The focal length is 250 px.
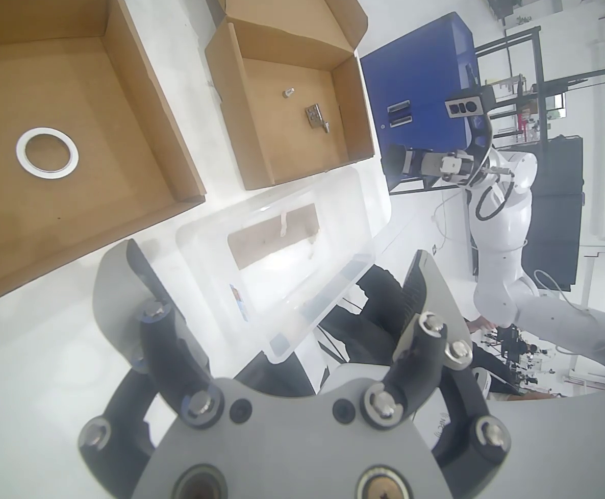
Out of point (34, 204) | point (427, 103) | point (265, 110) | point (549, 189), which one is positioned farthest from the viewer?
point (549, 189)

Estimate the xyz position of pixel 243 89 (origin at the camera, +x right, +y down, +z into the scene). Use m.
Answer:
(-0.078, -0.210, 0.306)

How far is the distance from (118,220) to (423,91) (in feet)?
4.25

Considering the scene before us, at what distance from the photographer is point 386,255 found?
236.2cm

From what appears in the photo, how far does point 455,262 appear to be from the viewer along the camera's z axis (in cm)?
399.2

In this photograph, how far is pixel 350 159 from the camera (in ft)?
1.91

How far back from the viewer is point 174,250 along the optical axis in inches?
12.49

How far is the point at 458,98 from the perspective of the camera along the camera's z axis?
0.38 meters

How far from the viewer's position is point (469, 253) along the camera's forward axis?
460.8 cm

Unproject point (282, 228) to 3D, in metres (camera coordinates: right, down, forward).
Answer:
(-0.037, -0.039, 0.449)

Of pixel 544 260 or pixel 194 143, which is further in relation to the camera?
pixel 544 260

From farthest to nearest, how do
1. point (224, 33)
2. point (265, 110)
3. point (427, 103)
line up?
point (427, 103) > point (265, 110) > point (224, 33)

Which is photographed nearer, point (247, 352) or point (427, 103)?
point (247, 352)

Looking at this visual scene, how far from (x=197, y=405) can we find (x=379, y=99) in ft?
4.81

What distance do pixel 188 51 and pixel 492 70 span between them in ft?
19.97

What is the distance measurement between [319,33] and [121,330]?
538 mm

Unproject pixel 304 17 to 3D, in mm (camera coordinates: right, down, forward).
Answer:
(4, -404, 394)

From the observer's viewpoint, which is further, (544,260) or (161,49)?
(544,260)

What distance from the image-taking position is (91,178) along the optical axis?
0.24 m

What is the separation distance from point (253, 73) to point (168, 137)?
0.23m

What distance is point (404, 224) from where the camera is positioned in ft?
8.61

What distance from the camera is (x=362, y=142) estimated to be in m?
0.55

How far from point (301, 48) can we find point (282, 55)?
0.04 m
